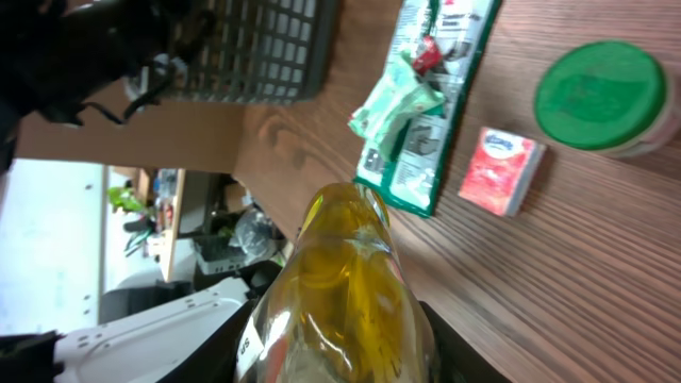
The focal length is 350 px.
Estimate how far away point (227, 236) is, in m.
2.525
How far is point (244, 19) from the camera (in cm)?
48.1
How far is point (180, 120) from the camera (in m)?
0.812
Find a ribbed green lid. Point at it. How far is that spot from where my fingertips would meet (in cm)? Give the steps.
Where the fingertips would meet: pixel (336, 317), depth ≈ 9.5 cm
Ribbed green lid: pixel (601, 90), depth ≈ 20.9 cm
Ahead = object depth - fingertip depth = 20.9 - 9.5 = 11.4 cm
Right of the fingertips ≈ 16.2 cm
Down from the fingertips ≈ -9.6 cm
Total distance = √(ahead² + right² + down²) = √(11.4² + 16.2² + (-9.6)²) = 22.0 cm
